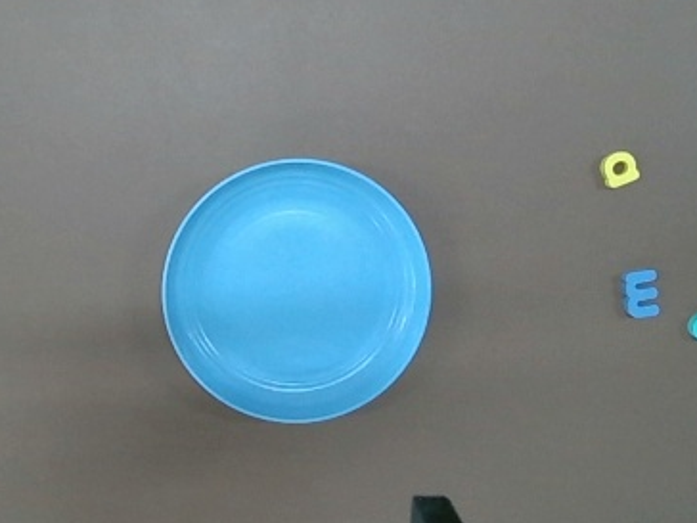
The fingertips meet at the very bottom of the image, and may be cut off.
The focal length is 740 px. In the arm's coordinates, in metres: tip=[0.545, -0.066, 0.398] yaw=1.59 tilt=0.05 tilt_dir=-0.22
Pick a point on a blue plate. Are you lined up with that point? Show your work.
Blue plate: at (297, 272)
Spot straight below the gripper: (234, 241)
Error right in the picture: about 0.047 m
Error up in the picture: about -0.025 m
Picture right, in the arm's axes = (cos(yaw), sin(yaw)) = (cos(1.59), sin(1.59)) = (-0.019, 1.000)
Picture up, in the arm's axes = (-sin(yaw), cos(yaw)) = (-1.000, -0.019)
Move = error right * picture right + error up * picture up = 0.047 * (-0.019, 1.000) + (-0.025) * (-1.000, -0.019) = (0.024, 0.047) m
Target = tip + move = (0.545, -0.066) + (0.024, 0.047) = (0.569, -0.019) m
Length of the move = sqrt(0.024^2 + 0.047^2) = 0.053 m
Lined up (within 0.02 m)? 0.053 >= 0.02, so no
